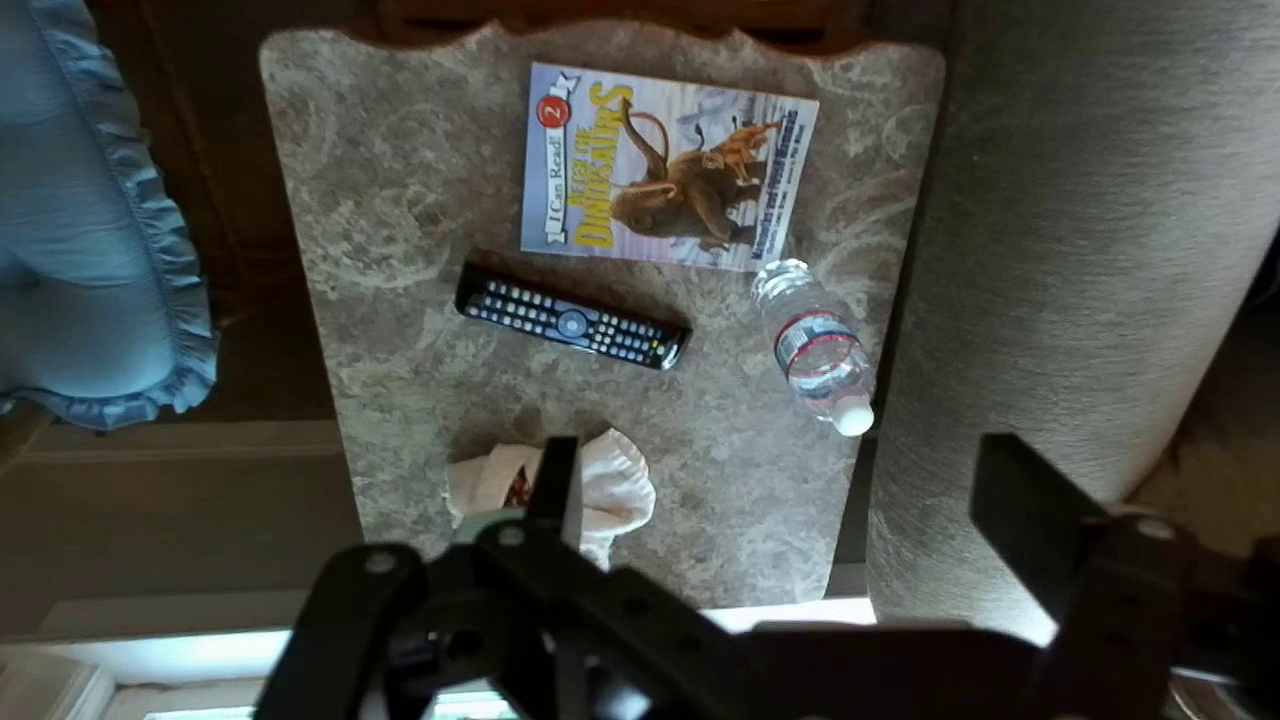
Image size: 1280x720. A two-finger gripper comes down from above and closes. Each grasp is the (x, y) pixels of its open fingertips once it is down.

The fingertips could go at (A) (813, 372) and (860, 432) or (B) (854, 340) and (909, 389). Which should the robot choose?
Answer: A

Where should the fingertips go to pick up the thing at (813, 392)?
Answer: [[815, 429], [891, 375]]

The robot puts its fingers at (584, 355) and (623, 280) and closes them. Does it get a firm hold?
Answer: Yes

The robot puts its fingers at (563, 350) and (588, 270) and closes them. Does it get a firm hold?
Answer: Yes

